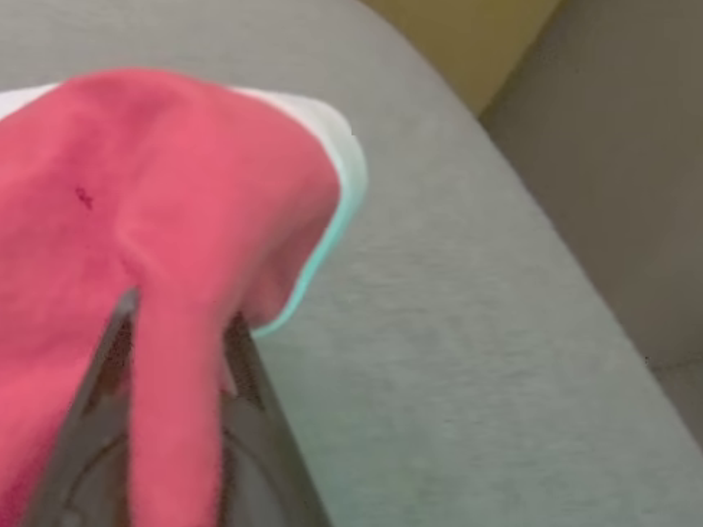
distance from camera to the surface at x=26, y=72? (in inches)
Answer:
Somewhere near 9.1 inches.
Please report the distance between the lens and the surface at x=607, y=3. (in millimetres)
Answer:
I'd say 563 millimetres.
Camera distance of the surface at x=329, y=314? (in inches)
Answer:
Around 8.5 inches.
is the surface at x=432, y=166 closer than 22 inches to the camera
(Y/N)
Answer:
Y
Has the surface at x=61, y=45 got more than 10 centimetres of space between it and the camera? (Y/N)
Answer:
Y
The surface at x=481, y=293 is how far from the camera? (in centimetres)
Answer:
25.2 centimetres.
